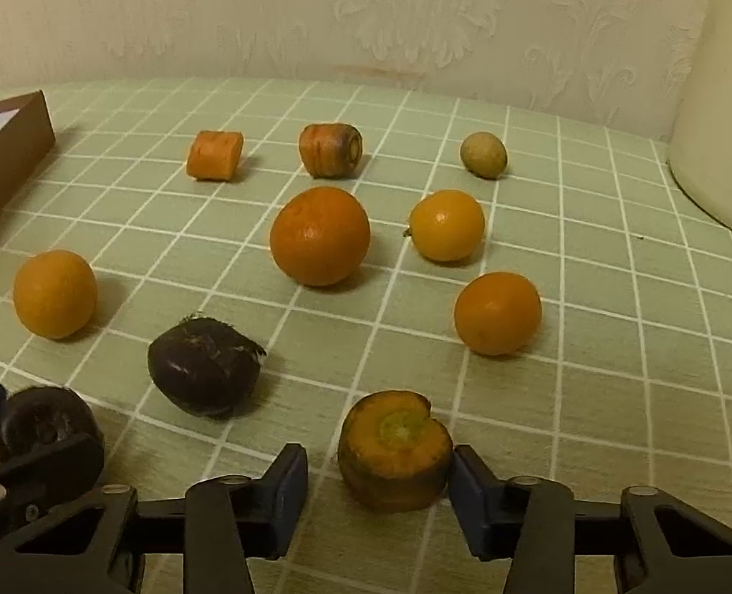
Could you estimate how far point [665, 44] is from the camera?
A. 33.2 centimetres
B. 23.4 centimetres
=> A.
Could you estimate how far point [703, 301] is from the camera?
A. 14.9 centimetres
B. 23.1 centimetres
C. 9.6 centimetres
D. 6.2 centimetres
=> B.
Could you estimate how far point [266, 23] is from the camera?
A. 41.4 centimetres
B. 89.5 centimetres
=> A.
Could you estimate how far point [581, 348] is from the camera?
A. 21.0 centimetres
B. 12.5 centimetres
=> A.
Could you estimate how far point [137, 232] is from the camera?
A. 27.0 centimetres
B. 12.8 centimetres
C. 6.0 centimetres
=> A.
